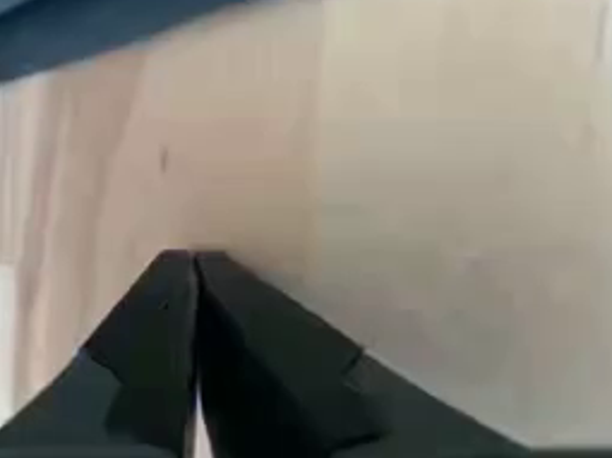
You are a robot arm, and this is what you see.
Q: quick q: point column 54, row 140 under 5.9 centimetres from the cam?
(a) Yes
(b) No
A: b
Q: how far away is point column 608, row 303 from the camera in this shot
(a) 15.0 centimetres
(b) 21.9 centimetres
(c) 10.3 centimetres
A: c
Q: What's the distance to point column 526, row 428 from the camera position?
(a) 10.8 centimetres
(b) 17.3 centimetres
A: a
